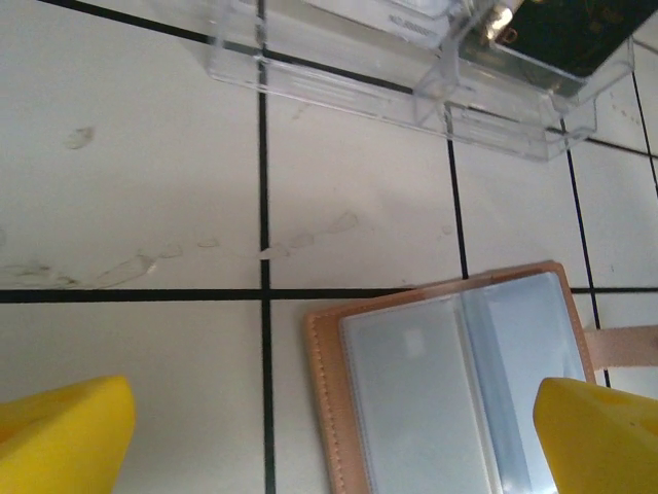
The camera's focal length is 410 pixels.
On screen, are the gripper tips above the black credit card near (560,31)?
No.
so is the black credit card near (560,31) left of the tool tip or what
No.
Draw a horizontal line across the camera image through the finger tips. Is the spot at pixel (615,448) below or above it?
Below.
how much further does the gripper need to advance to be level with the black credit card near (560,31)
5.5in.
